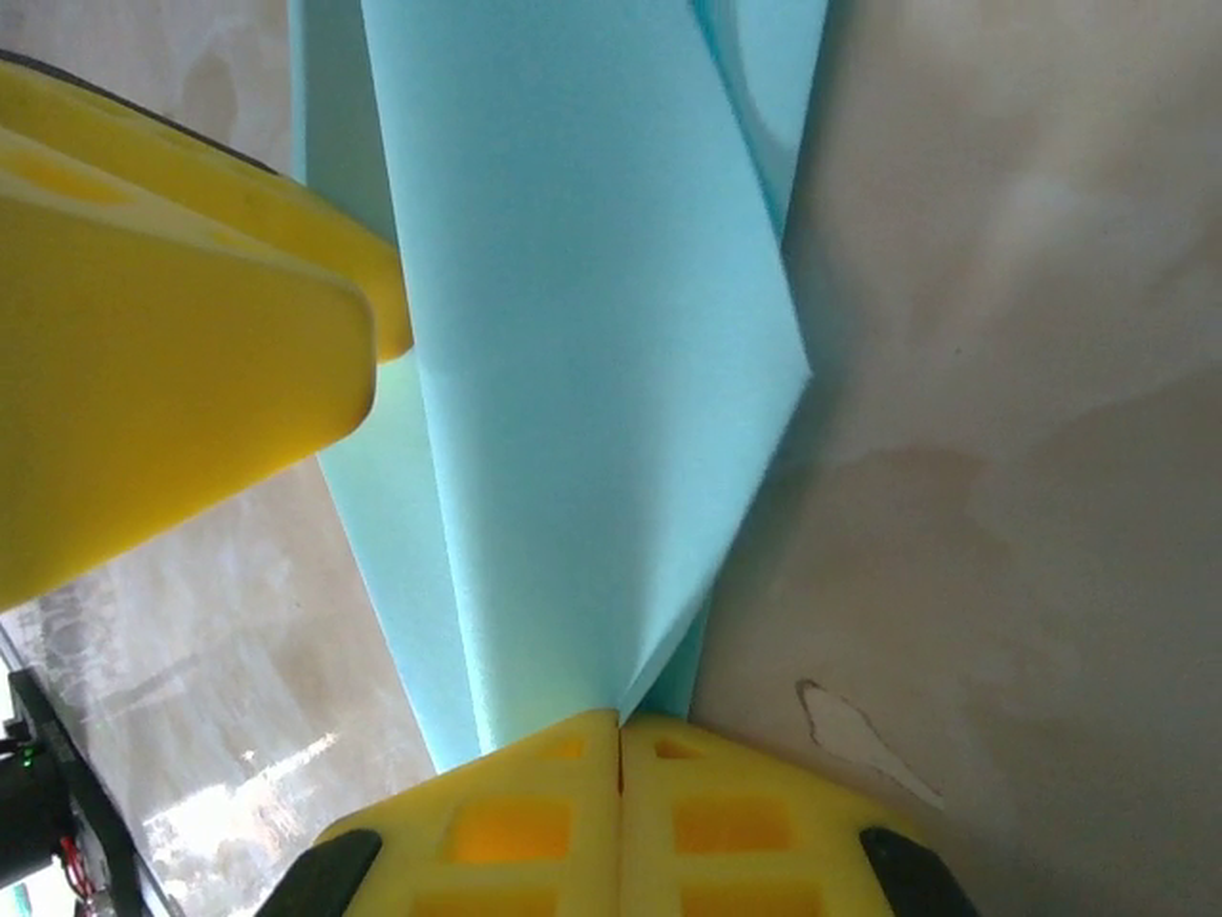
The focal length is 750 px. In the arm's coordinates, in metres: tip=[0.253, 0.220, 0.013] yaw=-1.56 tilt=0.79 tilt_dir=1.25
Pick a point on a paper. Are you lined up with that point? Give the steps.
Paper: at (587, 195)
Where the gripper would land if it went straight down: (635, 738)
Offset right in the image ≈ -0.002 m
Offset up in the image ≈ 0.066 m
Image right, in the arm's axes = (cos(yaw), sin(yaw)) = (cos(-1.56), sin(-1.56)) = (0.011, -1.000)
Image up, in the arm's axes = (-sin(yaw), cos(yaw)) = (1.000, 0.011)
Move = offset right × image right + offset up × image up = -0.002 × (0.011, -1.000) + 0.066 × (1.000, 0.011) = (0.066, 0.003) m
Goal = tip + move = (0.253, 0.220) + (0.066, 0.003) = (0.319, 0.223) m
Distance to move = √(0.066² + 0.003²) = 0.066 m
Lined up (within 0.02 m)? 0.066 ≥ 0.02, so no
